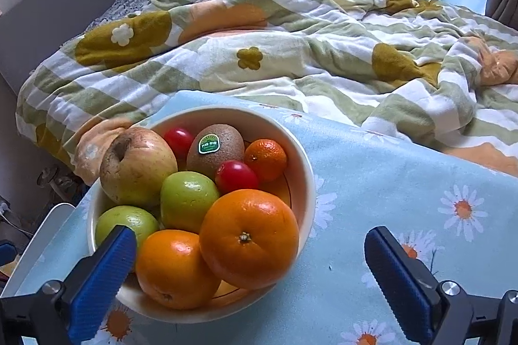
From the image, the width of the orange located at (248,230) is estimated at 56 mm.
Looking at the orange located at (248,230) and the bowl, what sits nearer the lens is the orange.
